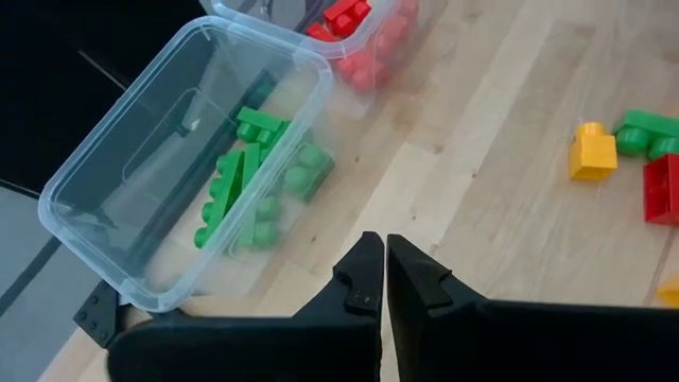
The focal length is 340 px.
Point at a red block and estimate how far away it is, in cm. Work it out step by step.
Pixel: (661, 170)
Edge pixels: (660, 158), (660, 223)
Span in pixels = 223 - 158 = 65 px
True span ≈ 6.5 cm
Depth = focal length · true span / span in pixels = 340 · 6.5 / 65 = 34.0 cm
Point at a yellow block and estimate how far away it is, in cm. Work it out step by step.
Pixel: (592, 157)
Edge pixels: (593, 122), (593, 179)
Span in pixels = 179 - 122 = 57 px
True span ≈ 6.0 cm
Depth = focal length · true span / span in pixels = 340 · 6.0 / 57 = 35.8 cm
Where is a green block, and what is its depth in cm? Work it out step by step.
Pixel: (647, 131)
Edge pixels: (644, 151), (651, 113)
Span in pixels = √((651 - 644)² + (151 - 113)²) = 39 px
True span ≈ 3.9 cm
Depth = focal length · true span / span in pixels = 340 · 3.9 / 39 = 34.0 cm
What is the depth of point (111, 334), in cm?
39.3
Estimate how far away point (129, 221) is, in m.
0.406
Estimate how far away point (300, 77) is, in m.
0.358
